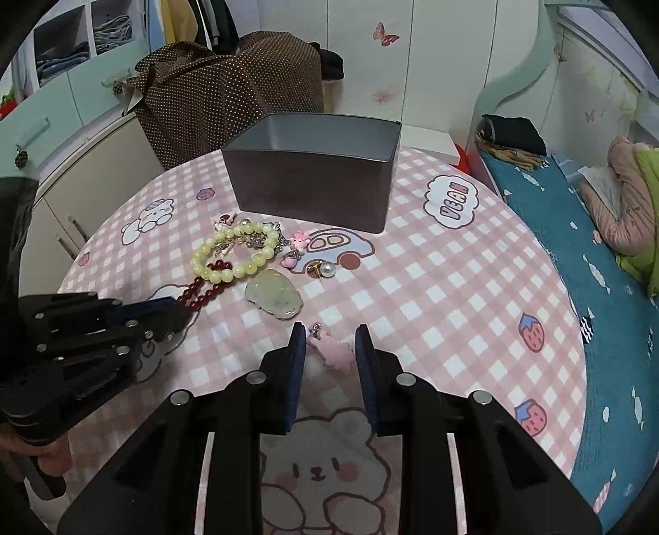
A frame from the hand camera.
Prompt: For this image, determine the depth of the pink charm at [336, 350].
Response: The camera is 15 centimeters from the pink charm at [336, 350].

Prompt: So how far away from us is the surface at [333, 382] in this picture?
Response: About 14 centimeters.

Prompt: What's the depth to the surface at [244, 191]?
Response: About 22 centimeters.

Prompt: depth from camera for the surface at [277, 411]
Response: It's roughly 7 centimeters from the lens.

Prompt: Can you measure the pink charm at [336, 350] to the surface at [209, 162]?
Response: About 31 centimeters, straight-line.

